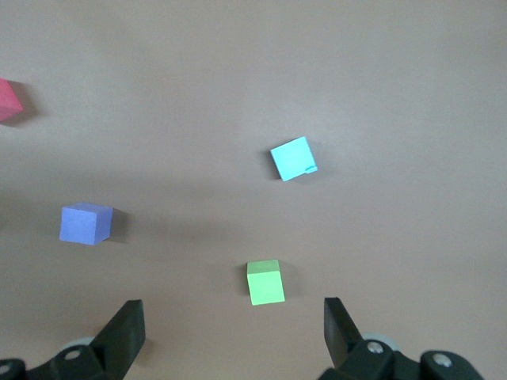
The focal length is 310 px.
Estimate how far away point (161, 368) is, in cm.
63.7
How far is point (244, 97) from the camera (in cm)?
56.6
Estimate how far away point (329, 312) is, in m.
0.138
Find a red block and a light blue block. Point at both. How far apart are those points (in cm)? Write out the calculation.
Red block: at (11, 106), depth: about 54.5 cm
Light blue block: at (293, 157), depth: about 52.6 cm
Gap across the image: about 51.2 cm
Depth gap = 54.5 - 52.6 = 1.9 cm
Distance = sqrt(gap across the image^2 + depth gap^2) = sqrt(51.2^2 + 1.9^2) = 51.2 cm
